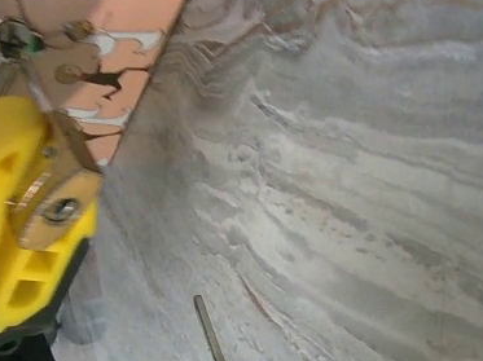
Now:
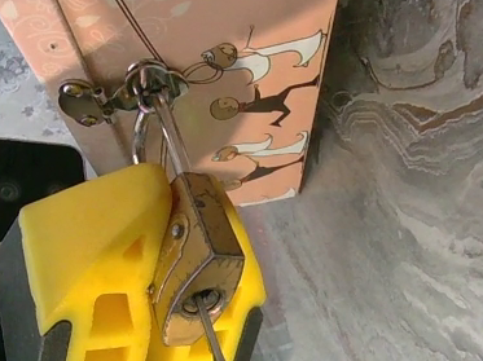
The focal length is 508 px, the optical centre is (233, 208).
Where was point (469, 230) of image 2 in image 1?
[241, 139]
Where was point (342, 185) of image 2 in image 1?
[152, 125]
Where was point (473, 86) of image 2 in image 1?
[248, 17]
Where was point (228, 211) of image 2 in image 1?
moved
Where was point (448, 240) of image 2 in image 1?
[227, 151]
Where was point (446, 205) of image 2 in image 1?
[227, 121]
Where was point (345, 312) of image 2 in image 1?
[149, 246]
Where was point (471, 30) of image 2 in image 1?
out of view
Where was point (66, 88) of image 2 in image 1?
moved
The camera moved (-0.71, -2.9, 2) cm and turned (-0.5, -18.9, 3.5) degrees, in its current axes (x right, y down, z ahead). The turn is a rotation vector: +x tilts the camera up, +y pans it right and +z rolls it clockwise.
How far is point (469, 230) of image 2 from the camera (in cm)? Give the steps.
Match in image 1: (241, 139)
Lens distortion: small
With the camera's turn undone = (241, 139) rotated by (0.5, 18.9, -3.5) degrees = (411, 124)
Disparity in y = 124 - 230 = -106 px
Pixels from centre = 124 - 208 = -84 px
Depth = (focal length · move down - pixels from centre · move ahead) / disparity = (508 · (-2.9) - (-84) · 2) / (-106) = (-1473.2 - (-168)) / (-106) = -1305.2 / (-106) = 12.3 cm
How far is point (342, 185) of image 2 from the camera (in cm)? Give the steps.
Match in image 1: (152, 125)
Lens distortion: small
With the camera's turn undone = (152, 125) rotated by (0.5, 18.9, -3.5) degrees = (316, 120)
Disparity in y = 120 - 185 = -65 px
Pixels from centre = 120 - 208 = -88 px
Depth = (focal length · move down - pixels from centre · move ahead) / disparity = (508 · (-2.9) - (-88) · 2) / (-65) = (-1473.2 - (-176)) / (-65) = -1297.2 / (-65) = 20.0 cm
